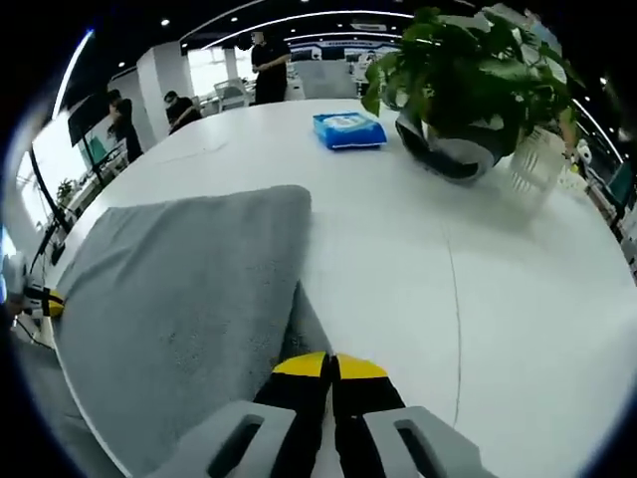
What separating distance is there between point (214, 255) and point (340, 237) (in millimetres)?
124

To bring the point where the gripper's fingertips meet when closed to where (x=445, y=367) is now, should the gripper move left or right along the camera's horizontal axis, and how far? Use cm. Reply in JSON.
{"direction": "right", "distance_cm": 7.2}

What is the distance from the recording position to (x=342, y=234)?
0.656 ft

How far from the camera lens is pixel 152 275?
174mm

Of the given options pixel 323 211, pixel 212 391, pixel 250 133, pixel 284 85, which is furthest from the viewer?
pixel 284 85

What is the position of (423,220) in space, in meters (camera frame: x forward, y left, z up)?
(0.210, -0.106, 0.037)

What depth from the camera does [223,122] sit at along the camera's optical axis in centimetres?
62.8

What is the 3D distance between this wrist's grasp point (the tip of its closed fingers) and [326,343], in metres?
0.012

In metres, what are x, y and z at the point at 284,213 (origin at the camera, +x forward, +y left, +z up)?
(0.202, 0.042, 0.040)

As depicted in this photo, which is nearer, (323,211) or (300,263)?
(300,263)

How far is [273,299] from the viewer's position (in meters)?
0.148

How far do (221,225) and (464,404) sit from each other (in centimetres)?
27.7

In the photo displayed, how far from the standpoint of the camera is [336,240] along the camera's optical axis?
7.68 inches

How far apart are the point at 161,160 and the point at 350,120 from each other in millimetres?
566

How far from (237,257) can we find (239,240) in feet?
0.068

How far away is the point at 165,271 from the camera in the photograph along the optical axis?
0.176 meters

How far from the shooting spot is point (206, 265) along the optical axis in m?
0.177

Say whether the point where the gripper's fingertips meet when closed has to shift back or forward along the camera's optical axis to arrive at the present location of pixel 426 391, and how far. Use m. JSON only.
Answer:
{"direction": "back", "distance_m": 0.022}

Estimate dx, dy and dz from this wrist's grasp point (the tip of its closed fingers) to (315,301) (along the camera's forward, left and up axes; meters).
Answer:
(0.028, 0.020, 0.020)

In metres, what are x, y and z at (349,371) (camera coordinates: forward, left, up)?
(0.087, -0.011, -0.055)

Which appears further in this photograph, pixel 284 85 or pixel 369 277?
pixel 284 85

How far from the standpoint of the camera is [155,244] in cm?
20.6

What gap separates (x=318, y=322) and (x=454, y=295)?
11.4 cm

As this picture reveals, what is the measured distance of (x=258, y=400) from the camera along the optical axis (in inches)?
2.42

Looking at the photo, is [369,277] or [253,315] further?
[369,277]

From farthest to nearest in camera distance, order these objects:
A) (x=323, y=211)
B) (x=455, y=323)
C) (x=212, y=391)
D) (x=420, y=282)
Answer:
1. (x=323, y=211)
2. (x=420, y=282)
3. (x=455, y=323)
4. (x=212, y=391)

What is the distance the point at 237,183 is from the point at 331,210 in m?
0.160
